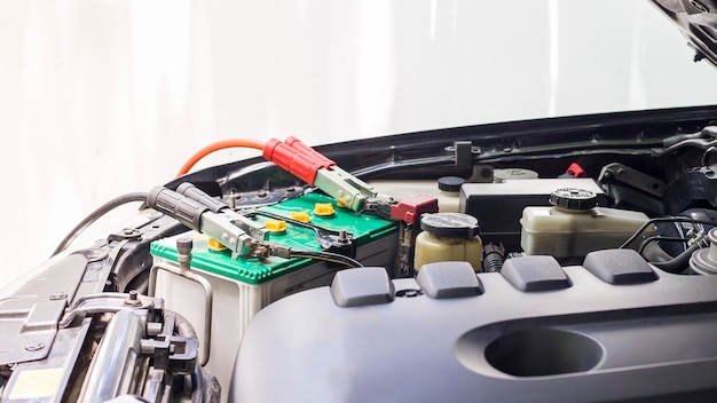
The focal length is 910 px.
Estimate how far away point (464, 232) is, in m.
0.977
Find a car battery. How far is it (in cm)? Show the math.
Position in the image: (266, 274)
Edge pixels: (170, 308), (396, 223)
Span in the image = √((396 − 170)² + (308 − 223)²) = 241 px
Actual span ≈ 26.0 cm
Distance = focal length × actual span / span in the image = 910 × 26.0 / 241 = 98.2 cm
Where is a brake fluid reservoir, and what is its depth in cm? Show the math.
Position in the image: (576, 226)
Edge pixels: (521, 230), (648, 219)
Span in the image = √((648 − 521)² + (230 − 219)²) = 127 px
Actual span ≈ 14.4 cm
Distance = focal length × actual span / span in the image = 910 × 14.4 / 127 = 103.2 cm
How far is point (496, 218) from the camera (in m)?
1.095
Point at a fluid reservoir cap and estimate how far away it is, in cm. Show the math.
Position in the image: (450, 224)
Edge pixels: (420, 222), (477, 227)
Span in the image = √((477 − 420)² + (227 − 222)²) = 57 px
Actual span ≈ 6.1 cm
Distance = focal length × actual span / span in the image = 910 × 6.1 / 57 = 97.4 cm
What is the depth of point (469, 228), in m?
0.978
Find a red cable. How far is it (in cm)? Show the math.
Position in the image: (220, 147)
Edge pixels: (176, 174), (259, 140)
Span in the image = √((259 − 176)² + (174 − 140)²) = 90 px
Actual span ≈ 12.4 cm
Distance = focal length × actual span / span in the image = 910 × 12.4 / 90 = 125.4 cm
